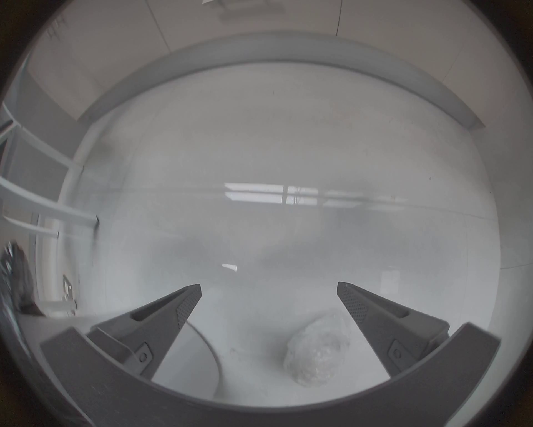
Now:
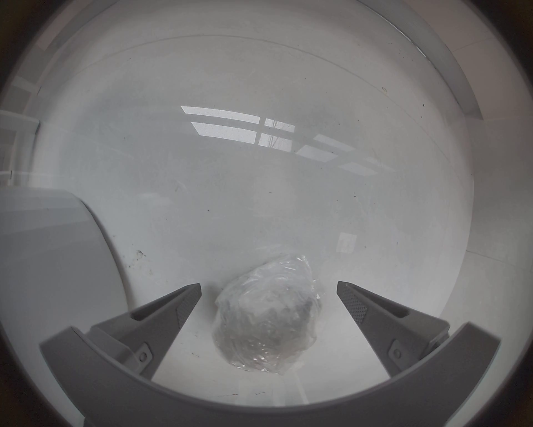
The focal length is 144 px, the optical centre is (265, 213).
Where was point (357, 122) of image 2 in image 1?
[372, 247]
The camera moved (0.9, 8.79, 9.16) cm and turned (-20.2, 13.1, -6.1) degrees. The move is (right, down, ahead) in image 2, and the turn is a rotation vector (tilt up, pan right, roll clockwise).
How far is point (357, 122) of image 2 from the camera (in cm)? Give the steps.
Match in image 1: (372, 247)
Lens distortion: too large to triangulate
Estimated depth ≈ 11.9 cm
